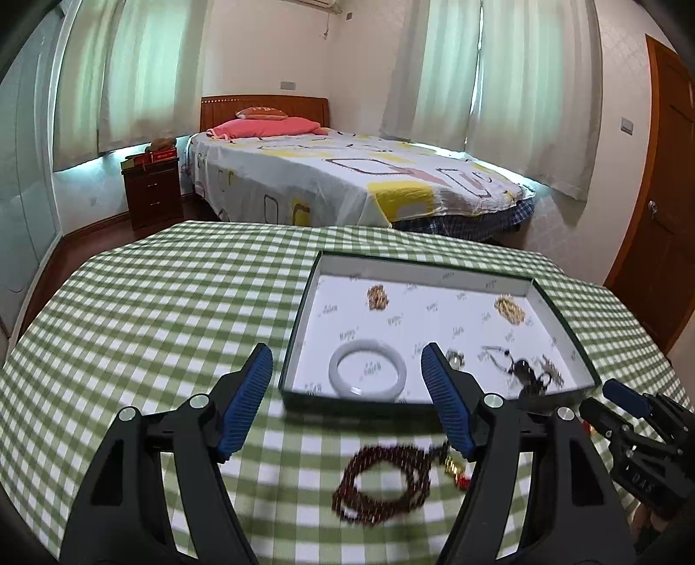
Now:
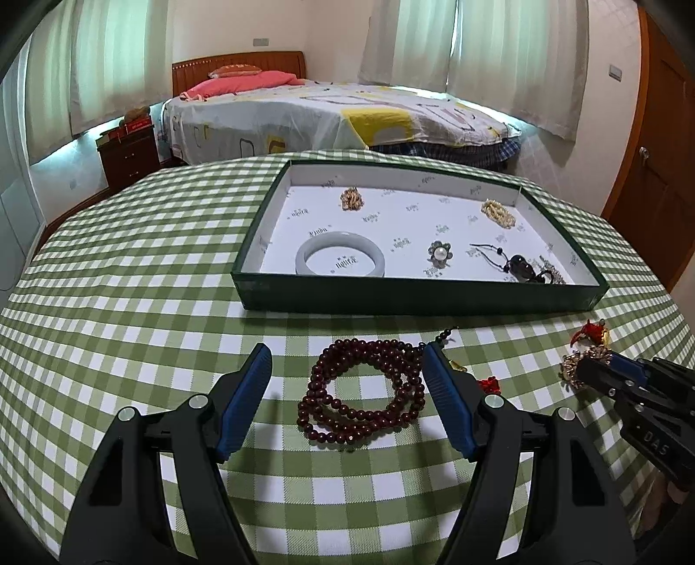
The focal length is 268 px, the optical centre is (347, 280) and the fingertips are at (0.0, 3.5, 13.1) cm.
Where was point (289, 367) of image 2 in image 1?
[325, 463]
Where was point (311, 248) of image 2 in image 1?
[342, 355]
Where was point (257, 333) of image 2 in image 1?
[296, 431]
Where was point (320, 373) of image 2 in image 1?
[351, 474]
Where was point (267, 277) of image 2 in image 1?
[310, 397]
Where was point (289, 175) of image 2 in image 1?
[320, 266]
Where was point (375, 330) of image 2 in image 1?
[395, 434]
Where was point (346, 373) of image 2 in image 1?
[371, 470]
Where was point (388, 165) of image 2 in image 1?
[412, 262]
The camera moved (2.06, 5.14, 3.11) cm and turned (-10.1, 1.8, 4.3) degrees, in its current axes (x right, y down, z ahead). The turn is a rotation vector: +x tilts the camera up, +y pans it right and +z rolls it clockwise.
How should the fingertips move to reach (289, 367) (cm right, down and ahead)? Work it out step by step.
Same point in image 1: (325, 463)
Lens distortion: large, but it mostly cancels out here
With the camera's turn undone = (325, 463) rotated by (10.1, -1.8, -4.3) degrees = (330, 402)
Parallax in x = 330 - 289 = 41 px
Pixels from centre = 330 - 347 = -17 px
Depth = (focal length * move right - pixels from centre * move ahead) / parallax = (268 * 2.06 - (-17) * 3.11) / 41 = (552.08 - (-52.87)) / 41 = 604.95 / 41 = 14.8 cm
Right of the camera: about -3.4 cm
Down from the camera: about 5.0 cm
Offset = (right, down, depth) - fingertips = (-3.4, 5.0, 14.8) - (0.0, 3.5, 13.1) = (-3.4, 1.5, 1.7) cm
Between the fingers? no
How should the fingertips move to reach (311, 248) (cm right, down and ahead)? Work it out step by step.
Same point in image 1: (342, 355)
Lens distortion: small
With the camera's turn undone = (342, 355) rotated by (10.1, -1.8, -4.3) degrees = (338, 307)
Parallax in y = 307 - 248 = 59 px
Pixels from centre = 307 - 280 = 27 px
Depth = (focal length * move down - pixels from centre * move ahead) / parallax = (268 * 5.14 - 27 * 3.11) / 59 = (1377.52 - 83.97) / 59 = 1293.55 / 59 = 21.9 cm
Right of the camera = (x - centre x) * depth / focal length = (311 - 347) * 21.9 / 268 = -2.9 cm
Down from the camera = (y - centre y) * depth / focal length = (248 - 280) * 21.9 / 268 = -2.6 cm
Offset = (right, down, depth) - fingertips = (-2.9, -2.6, 21.9) - (0.0, 3.5, 13.1) = (-2.9, -6.1, 8.8) cm
Between the fingers? no
